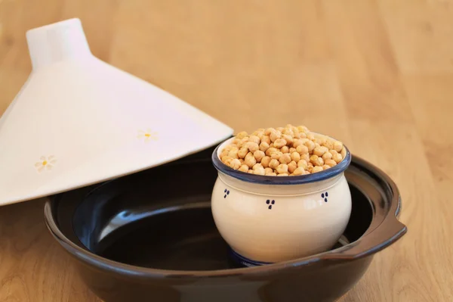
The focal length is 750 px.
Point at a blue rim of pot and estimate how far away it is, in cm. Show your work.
Location: (281, 180)
Opposite edges: (214, 166), (343, 171)
Span in the image = √((343 - 214)² + (171 - 166)²) = 129 px
Physical span ≈ 9.3 cm
Depth = focal length · physical span / span in the image = 750 · 9.3 / 129 = 54.1 cm
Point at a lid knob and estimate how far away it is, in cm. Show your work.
Location: (57, 42)
Opposite edges: (29, 49), (84, 35)
Span in the image = √((84 - 29)² + (49 - 35)²) = 57 px
Physical span ≈ 5.3 cm
Depth = focal length · physical span / span in the image = 750 · 5.3 / 57 = 69.7 cm
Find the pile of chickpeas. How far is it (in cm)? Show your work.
Location: (281, 152)
Opposite edges: (220, 154), (341, 152)
Span in the image = √((341 - 220)² + (154 - 152)²) = 121 px
Physical span ≈ 9.2 cm
Depth = focal length · physical span / span in the image = 750 · 9.2 / 121 = 57.0 cm
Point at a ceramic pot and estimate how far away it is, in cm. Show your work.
Location: (279, 211)
Opposite edges: (213, 213), (350, 210)
Span in the image = √((350 - 213)² + (213 - 210)²) = 137 px
Physical span ≈ 10.1 cm
Depth = focal length · physical span / span in the image = 750 · 10.1 / 137 = 55.3 cm
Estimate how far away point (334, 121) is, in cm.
88.0
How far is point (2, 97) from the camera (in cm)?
86.7
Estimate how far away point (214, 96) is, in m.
0.913
